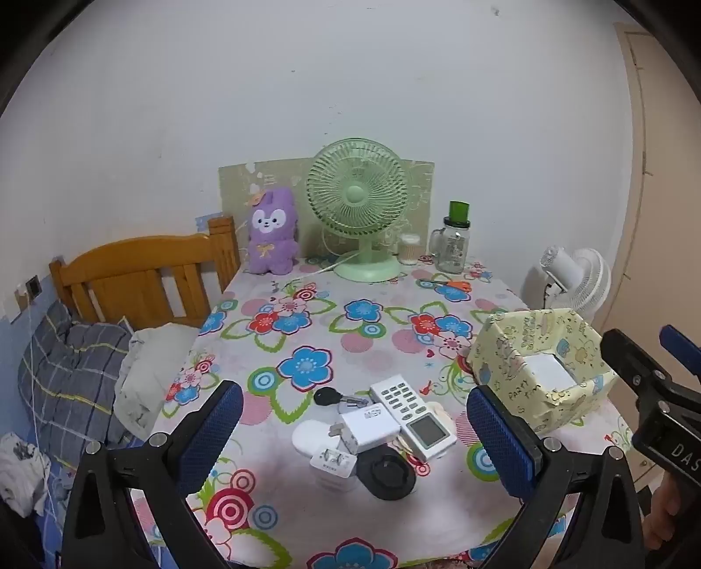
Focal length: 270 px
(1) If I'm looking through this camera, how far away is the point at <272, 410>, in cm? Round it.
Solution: 32 centimeters.
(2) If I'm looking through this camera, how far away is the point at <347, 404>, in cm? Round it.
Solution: 33 centimeters.
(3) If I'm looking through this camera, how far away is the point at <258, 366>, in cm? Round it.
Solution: 39 centimeters.
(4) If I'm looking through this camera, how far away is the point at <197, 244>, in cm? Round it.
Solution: 66 centimeters.
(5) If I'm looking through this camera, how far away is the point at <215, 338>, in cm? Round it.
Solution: 44 centimeters.
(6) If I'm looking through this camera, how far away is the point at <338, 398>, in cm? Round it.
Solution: 33 centimeters.
